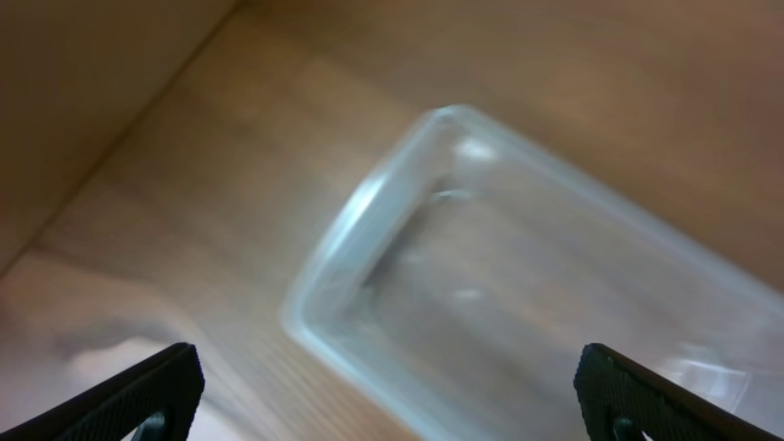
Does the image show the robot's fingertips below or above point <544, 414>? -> above
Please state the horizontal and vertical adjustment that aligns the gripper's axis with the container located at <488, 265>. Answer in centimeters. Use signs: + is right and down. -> [8.3, 11.5]
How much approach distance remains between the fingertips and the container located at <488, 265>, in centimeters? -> 22.5
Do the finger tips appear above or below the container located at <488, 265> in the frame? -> below
